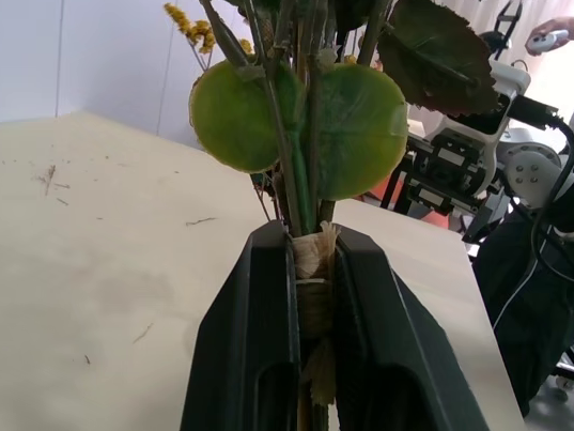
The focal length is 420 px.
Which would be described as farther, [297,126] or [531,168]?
[531,168]

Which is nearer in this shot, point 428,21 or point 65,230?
point 428,21

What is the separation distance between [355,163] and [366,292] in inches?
1.26

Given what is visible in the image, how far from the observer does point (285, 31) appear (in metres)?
0.09

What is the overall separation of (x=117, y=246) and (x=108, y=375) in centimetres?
18.7

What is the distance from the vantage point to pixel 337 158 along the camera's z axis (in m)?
0.09

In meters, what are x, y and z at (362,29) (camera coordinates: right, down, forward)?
(0.018, -0.045, 0.102)

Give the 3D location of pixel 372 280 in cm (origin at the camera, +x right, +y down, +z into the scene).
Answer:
(1.5, 1.1, 7.4)

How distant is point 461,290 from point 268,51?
0.58m

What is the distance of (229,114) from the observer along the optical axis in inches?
3.65

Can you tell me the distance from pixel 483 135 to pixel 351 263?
24.3 cm

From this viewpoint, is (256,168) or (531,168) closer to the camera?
(256,168)

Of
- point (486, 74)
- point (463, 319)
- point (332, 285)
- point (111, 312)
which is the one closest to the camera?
point (332, 285)

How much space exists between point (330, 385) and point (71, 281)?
14.80 inches

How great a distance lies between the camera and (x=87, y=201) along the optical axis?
532 mm

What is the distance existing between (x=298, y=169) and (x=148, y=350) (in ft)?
0.97

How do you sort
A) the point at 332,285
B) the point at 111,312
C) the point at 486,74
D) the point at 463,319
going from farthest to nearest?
the point at 463,319
the point at 111,312
the point at 486,74
the point at 332,285

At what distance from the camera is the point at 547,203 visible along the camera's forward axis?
1.230 feet

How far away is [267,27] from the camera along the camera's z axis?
0.308 feet

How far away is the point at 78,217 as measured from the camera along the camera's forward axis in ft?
1.62

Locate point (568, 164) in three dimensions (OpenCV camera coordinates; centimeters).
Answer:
(23.0, -4.2, 35.0)

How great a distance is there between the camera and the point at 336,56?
0.09 meters

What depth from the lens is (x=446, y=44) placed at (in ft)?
0.37
